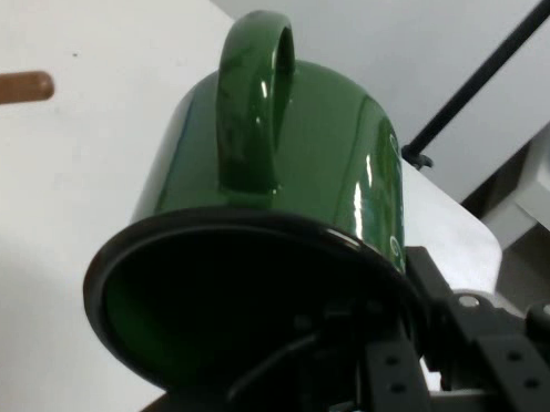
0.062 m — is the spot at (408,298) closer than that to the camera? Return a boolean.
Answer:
False
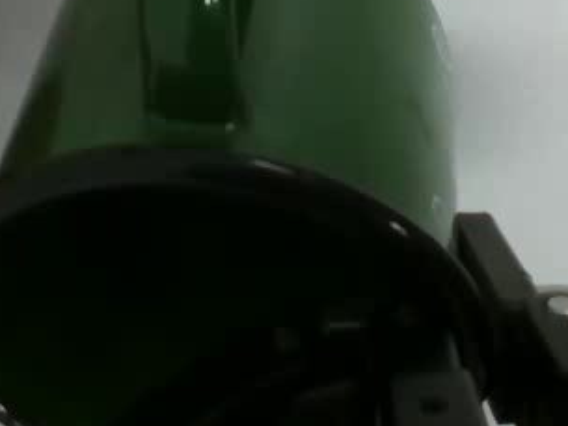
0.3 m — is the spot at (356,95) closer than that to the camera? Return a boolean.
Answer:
True
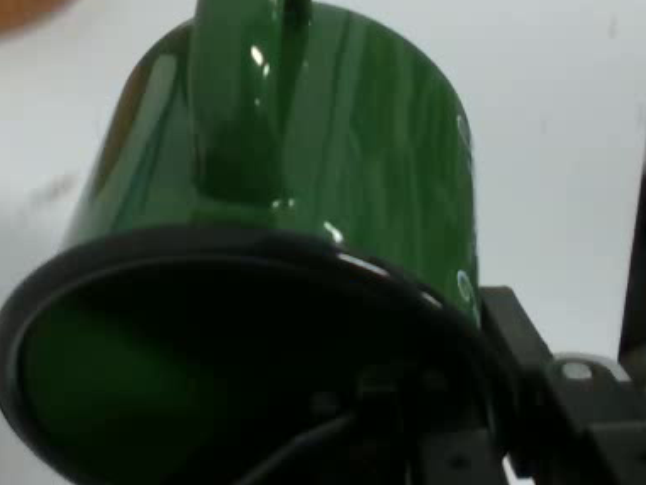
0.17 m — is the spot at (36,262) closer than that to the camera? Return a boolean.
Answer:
False
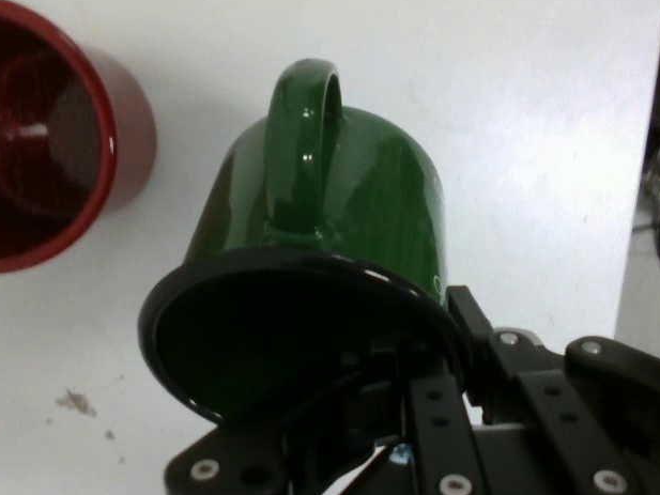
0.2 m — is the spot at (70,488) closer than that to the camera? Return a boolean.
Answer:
False
